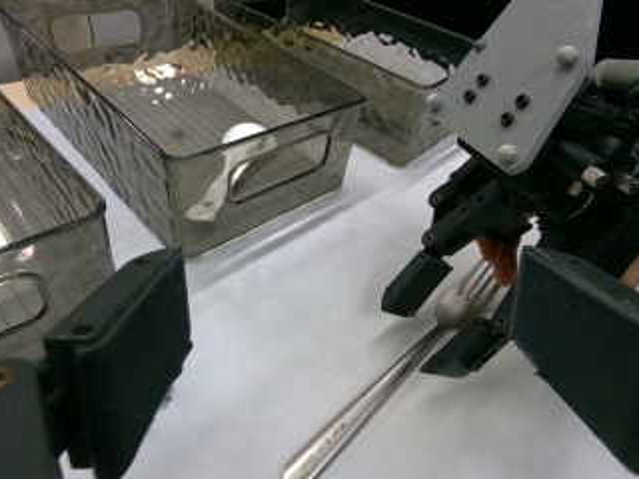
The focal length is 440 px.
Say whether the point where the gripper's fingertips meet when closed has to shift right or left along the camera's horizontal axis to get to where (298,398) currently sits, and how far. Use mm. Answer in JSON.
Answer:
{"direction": "left", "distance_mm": 20}

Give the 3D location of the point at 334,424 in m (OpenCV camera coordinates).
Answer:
(0.007, 0.090, 0.211)

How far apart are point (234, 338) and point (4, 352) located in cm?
10.4

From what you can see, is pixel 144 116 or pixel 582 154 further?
pixel 144 116

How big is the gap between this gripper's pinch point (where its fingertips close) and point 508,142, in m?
0.073

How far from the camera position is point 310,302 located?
0.263 meters

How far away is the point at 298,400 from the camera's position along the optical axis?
8.54 inches

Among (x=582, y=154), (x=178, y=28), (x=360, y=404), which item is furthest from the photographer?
(x=178, y=28)

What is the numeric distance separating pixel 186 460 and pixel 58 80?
0.856ft

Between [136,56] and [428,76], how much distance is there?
306 mm

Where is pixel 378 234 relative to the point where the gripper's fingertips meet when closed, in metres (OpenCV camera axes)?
(0.034, -0.011, 0.203)

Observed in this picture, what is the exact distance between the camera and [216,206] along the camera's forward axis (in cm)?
25.5

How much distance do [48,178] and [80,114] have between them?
0.075 metres

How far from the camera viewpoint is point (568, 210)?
0.173 metres

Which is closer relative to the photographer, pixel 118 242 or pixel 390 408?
pixel 390 408

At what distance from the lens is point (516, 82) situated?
14.6 cm

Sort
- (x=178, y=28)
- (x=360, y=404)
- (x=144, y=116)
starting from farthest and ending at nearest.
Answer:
(x=178, y=28)
(x=144, y=116)
(x=360, y=404)

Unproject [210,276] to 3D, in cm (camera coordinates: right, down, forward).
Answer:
(-6.6, 2.3, 26.5)

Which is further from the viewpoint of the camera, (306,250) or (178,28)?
(178,28)

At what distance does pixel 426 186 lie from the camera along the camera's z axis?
14.65 inches

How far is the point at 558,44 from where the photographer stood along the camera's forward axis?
13.6 centimetres

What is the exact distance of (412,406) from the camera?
224 mm

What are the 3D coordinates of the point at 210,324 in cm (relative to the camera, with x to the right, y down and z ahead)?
(-6.0, 4.7, 24.0)

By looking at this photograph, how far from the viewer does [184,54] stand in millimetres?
445

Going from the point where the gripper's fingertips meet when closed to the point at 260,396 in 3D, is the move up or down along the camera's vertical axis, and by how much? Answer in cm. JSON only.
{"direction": "down", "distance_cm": 7.1}

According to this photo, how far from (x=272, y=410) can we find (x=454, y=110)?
15.9cm

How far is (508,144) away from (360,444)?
0.492 ft
